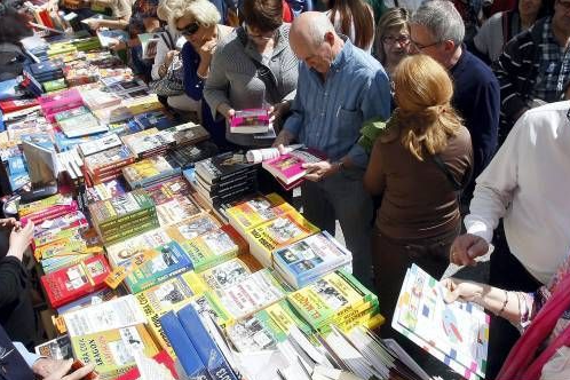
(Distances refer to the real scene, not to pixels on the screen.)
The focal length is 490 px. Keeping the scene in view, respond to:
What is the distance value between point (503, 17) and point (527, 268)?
2.44 meters

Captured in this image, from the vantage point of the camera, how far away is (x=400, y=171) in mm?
2426

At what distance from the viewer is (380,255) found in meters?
2.80

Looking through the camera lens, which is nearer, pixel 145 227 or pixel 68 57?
pixel 145 227

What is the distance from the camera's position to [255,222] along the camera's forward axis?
103 inches

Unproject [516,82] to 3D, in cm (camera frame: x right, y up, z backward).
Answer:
(161, 74, -331)

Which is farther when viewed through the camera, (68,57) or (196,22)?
(68,57)

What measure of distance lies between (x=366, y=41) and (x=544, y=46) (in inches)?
57.2

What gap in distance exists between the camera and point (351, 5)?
13.2 ft

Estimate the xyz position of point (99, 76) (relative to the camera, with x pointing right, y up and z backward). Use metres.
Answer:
(-1.81, 1.12, -4.84)

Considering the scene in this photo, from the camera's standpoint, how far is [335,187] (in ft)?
10.2

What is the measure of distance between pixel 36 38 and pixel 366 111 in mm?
4571

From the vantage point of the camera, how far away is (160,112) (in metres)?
4.08

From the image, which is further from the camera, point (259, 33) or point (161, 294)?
point (259, 33)

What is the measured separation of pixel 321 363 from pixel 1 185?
11.9 ft

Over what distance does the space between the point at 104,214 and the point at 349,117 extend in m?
1.48

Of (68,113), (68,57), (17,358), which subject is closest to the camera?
(17,358)

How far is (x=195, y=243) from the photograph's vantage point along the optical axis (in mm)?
2635

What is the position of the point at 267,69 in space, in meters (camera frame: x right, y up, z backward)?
(-0.12, 0.80, -3.23)

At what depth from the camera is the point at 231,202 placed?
2.84 m

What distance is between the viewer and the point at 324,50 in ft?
9.00

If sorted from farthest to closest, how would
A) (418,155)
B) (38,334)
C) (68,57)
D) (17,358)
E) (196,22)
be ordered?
(68,57) > (196,22) > (38,334) > (418,155) > (17,358)

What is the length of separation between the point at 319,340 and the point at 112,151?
2135 mm
